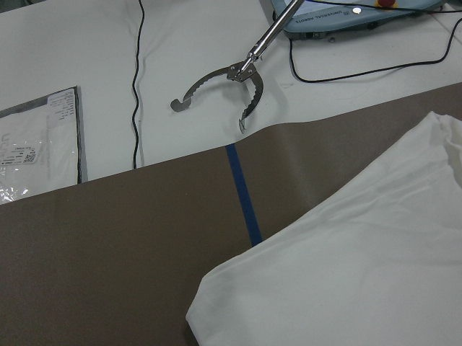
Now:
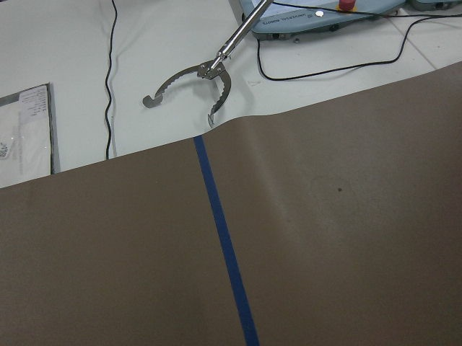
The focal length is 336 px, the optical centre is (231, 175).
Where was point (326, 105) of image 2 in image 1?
[371, 112]
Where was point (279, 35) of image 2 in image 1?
[313, 34]
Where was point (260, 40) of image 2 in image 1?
[292, 40]
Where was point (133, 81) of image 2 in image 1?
[160, 83]
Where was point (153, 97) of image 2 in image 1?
[181, 101]
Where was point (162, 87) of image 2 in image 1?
[191, 90]
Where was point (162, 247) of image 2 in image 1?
[192, 267]
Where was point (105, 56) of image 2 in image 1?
[132, 58]
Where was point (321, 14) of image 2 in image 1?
[359, 10]
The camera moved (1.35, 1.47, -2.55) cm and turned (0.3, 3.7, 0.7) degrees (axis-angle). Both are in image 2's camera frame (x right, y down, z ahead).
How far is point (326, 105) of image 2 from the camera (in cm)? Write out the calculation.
In image 1: (371, 112)
Lens distortion: small
Corrected for the turn = (371, 112) rotated by (-0.3, -3.7, -0.7) degrees = (345, 114)
Shift in x = 345 − 326 = 19 px
Pixels from centre = 345 − 231 = 114 px
Depth = (focal length × move right − pixels from centre × move ahead) / shift = (336 × 1.35 − 114 × (-2.55)) / 19 = (453.6 − (-290.7)) / 19 = 744.3 / 19 = 39.2 cm
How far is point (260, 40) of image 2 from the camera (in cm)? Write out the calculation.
In image 1: (292, 40)
Lens distortion: small
Corrected for the turn = (292, 40) rotated by (-0.3, -3.7, -0.7) degrees = (268, 43)
Shift in x = 268 − 260 = 8 px, too small to triangulate
Estimated depth ≈ 63.6 cm
